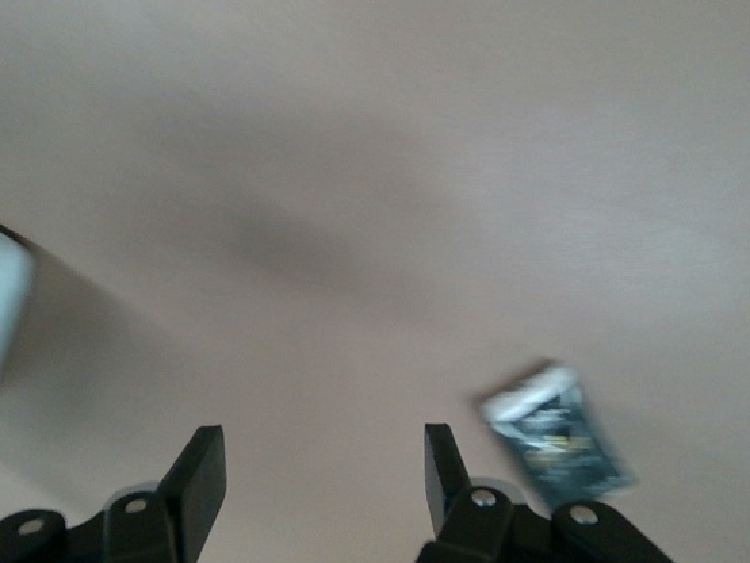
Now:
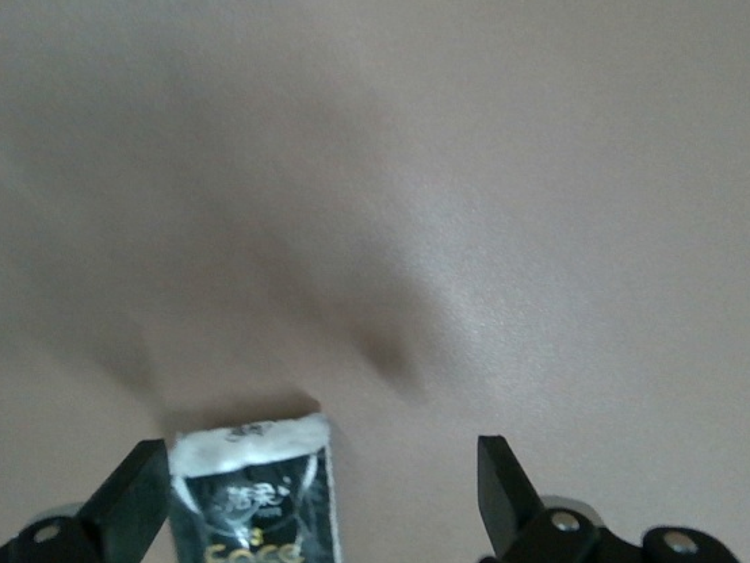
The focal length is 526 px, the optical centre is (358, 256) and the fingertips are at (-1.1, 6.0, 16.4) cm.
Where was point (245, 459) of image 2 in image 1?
[525, 401]
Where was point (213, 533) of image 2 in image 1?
[524, 445]
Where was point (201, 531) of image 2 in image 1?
[515, 444]
